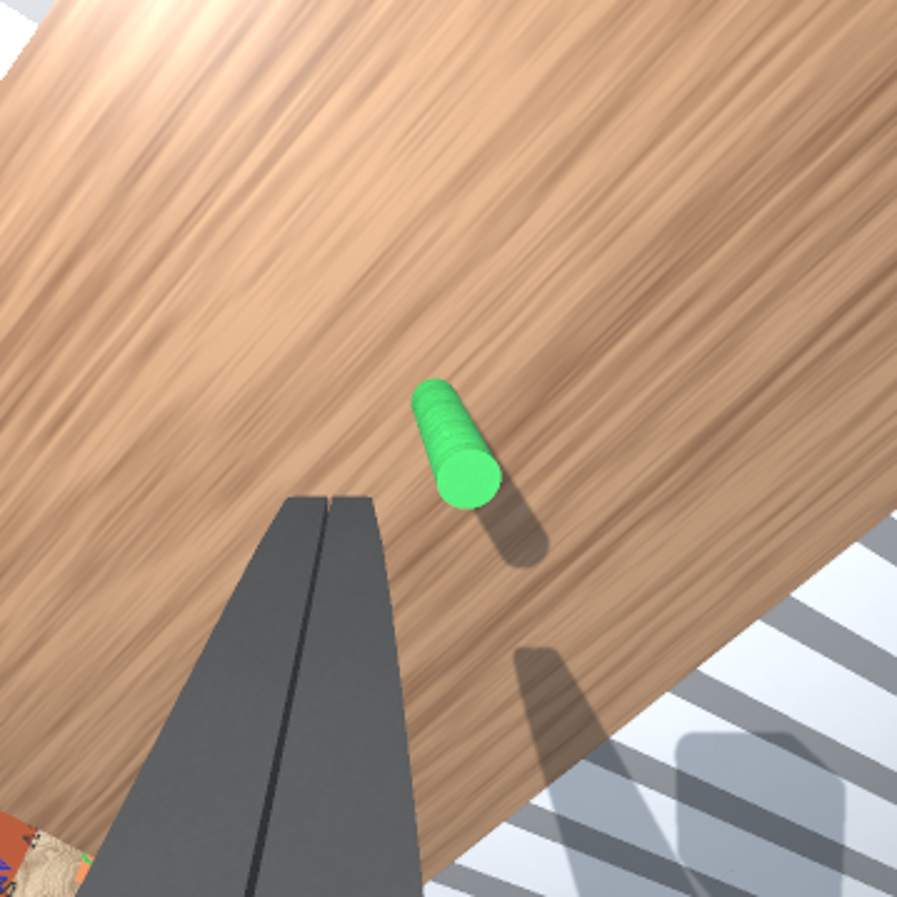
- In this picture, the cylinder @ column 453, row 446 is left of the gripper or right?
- Right.
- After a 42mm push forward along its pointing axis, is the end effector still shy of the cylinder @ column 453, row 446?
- Yes.
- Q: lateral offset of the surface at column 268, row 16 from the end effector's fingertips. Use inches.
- 1.3in to the left.
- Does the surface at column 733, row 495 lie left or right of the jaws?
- Right.
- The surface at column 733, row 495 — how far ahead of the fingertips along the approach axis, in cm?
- Approx. 16.5cm.
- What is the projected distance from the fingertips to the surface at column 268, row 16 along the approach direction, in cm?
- Approx. 17.3cm.
